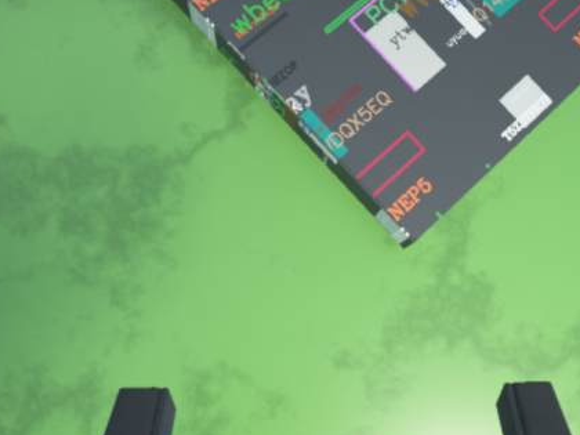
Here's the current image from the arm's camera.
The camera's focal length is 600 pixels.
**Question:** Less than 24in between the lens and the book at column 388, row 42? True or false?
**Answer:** true

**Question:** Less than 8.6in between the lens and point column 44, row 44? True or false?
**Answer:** false

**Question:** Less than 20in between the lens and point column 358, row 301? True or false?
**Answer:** true

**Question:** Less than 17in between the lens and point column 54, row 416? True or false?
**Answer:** true

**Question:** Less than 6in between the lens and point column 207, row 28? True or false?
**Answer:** false

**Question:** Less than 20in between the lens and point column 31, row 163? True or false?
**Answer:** true

